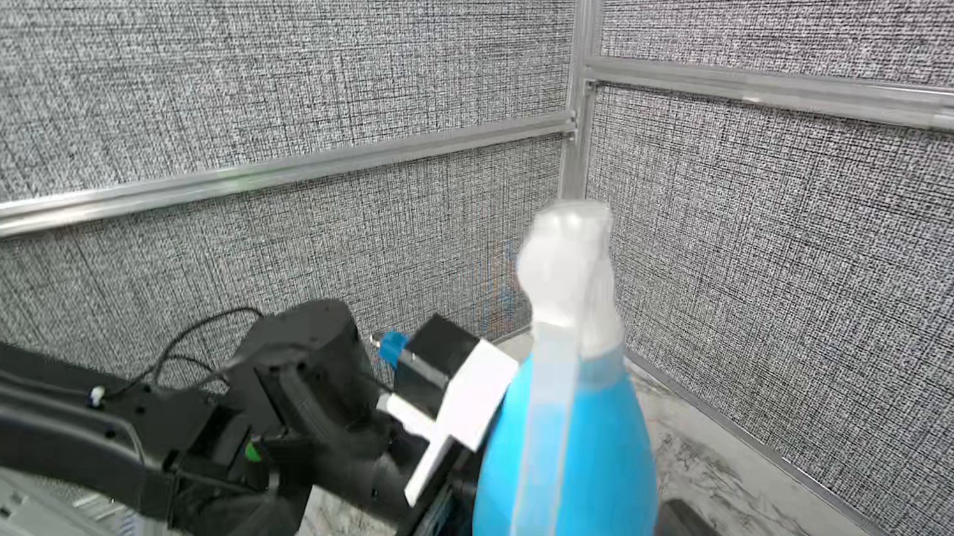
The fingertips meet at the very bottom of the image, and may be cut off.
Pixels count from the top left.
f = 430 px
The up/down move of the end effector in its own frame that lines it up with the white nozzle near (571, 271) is 0.028 metres up.
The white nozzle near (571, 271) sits 0.078 metres from the gripper's fingertips.
